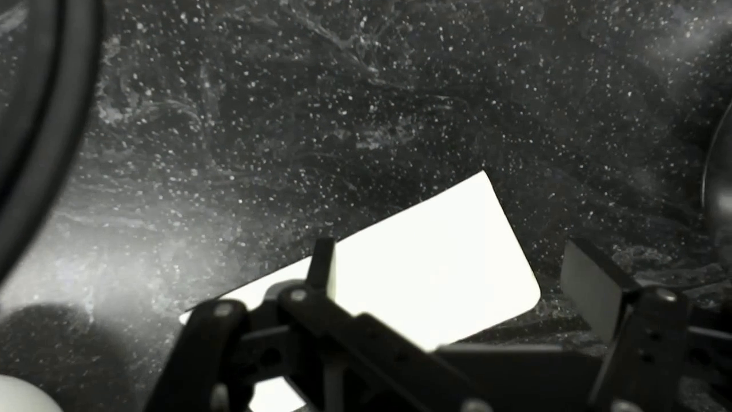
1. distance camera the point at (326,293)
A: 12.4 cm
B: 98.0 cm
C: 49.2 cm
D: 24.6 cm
A
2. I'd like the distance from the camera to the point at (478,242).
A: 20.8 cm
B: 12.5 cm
A
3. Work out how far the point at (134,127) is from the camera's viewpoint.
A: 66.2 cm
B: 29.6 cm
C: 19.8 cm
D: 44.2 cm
C
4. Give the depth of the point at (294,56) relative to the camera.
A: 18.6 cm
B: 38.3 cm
A
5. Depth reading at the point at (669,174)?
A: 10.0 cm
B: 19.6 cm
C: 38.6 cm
B
